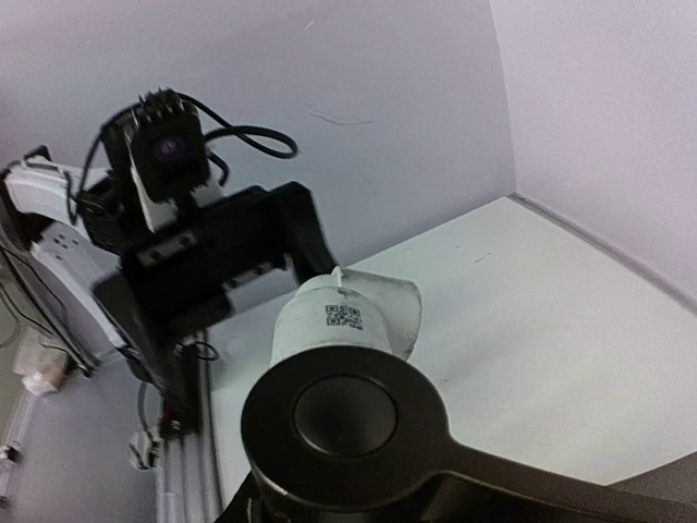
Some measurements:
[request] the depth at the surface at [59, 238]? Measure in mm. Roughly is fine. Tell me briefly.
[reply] It's roughly 407 millimeters from the lens.
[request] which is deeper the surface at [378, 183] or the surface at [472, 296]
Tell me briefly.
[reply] It would be the surface at [378, 183].
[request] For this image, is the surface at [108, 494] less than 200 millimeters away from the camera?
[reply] No
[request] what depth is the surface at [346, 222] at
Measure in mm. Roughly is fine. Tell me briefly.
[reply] That's 731 millimeters.
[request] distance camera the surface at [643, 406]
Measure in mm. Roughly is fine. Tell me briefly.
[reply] Roughly 324 millimeters from the viewpoint.
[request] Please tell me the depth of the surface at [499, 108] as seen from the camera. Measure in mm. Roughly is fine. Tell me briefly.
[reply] It's roughly 719 millimeters from the lens.
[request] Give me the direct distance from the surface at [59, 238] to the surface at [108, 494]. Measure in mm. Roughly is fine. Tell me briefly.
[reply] About 388 millimeters apart.
